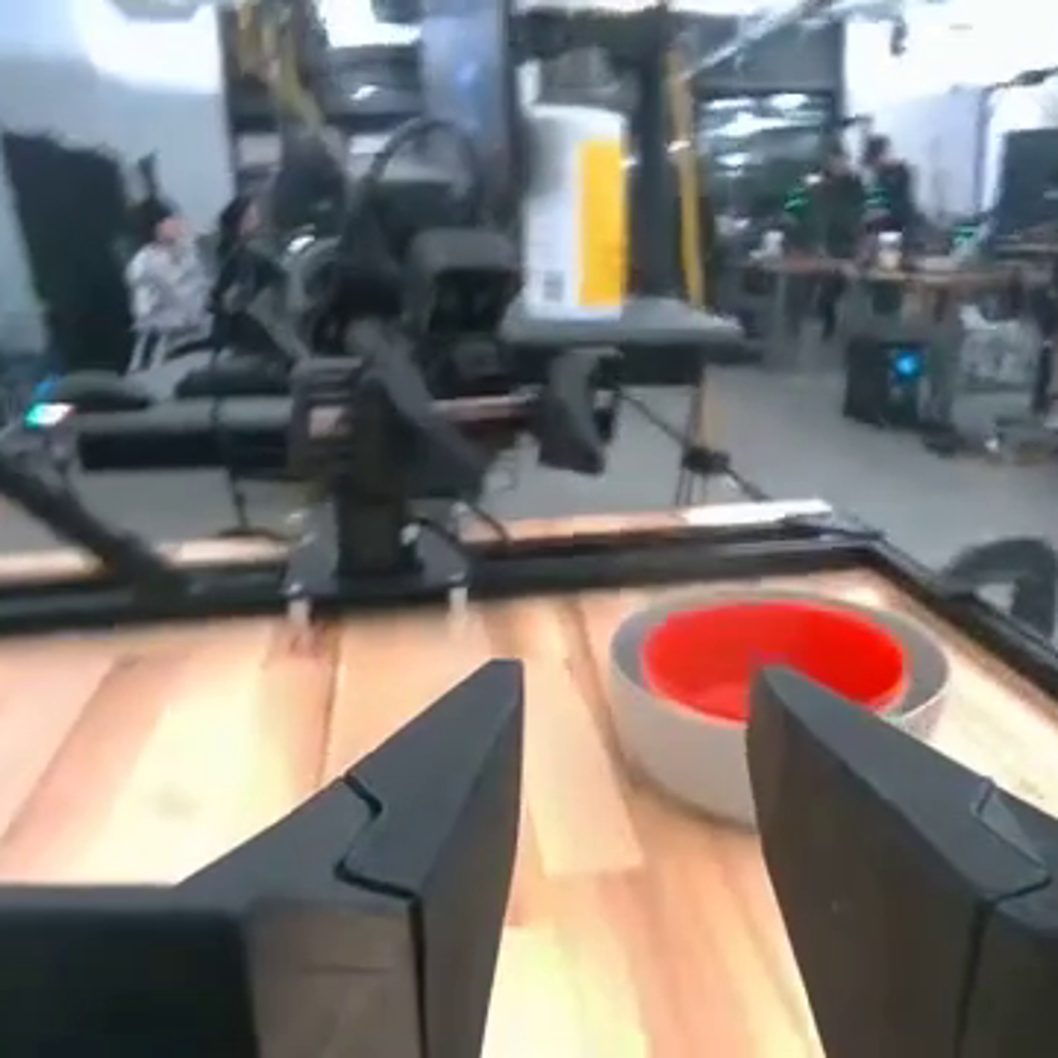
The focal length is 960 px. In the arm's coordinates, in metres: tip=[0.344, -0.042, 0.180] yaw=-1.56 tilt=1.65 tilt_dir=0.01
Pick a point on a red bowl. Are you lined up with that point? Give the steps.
Red bowl: pixel (727, 642)
Spot straight below the gripper: below the image
Offset right in the image ≈ 0.070 m
Offset up in the image ≈ 0.357 m
Image right, in the arm's axes = (cos(yaw), sin(yaw)) = (cos(-1.56), sin(-1.56)) = (0.011, -1.000)
Image up, in the arm's axes = (-sin(yaw), cos(yaw)) = (1.000, 0.011)
Move = offset right × image right + offset up × image up = 0.070 × (0.011, -1.000) + 0.357 × (1.000, 0.011) = (0.358, -0.066) m
Target = tip + move = (0.344, -0.042) + (0.358, -0.066) = (0.702, -0.108) m
Distance to move = √(0.358² + (-0.066)²) = 0.364 m
Lined up (within 0.02 m)? 0.364 ≥ 0.02, so no
